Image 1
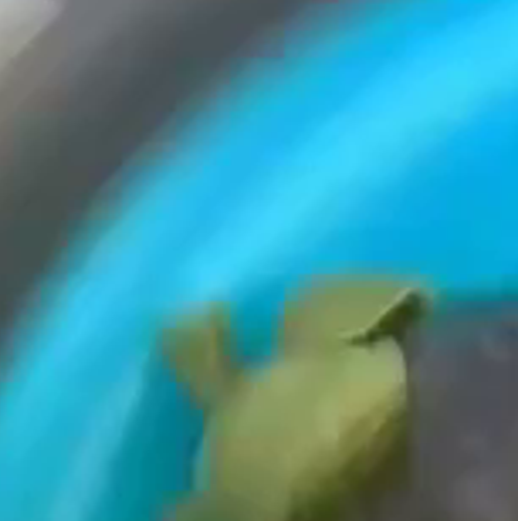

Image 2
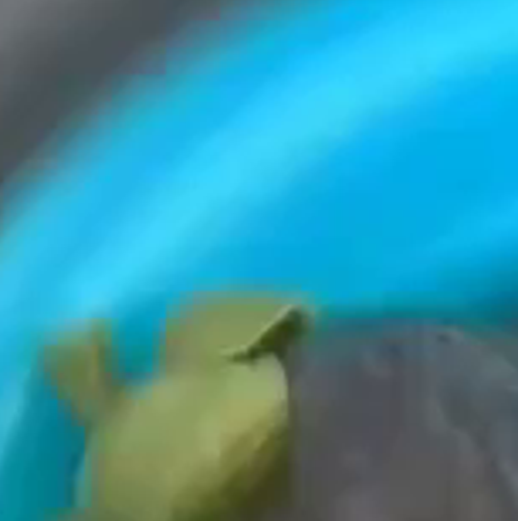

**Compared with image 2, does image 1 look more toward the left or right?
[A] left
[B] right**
A

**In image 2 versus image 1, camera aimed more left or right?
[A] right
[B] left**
A

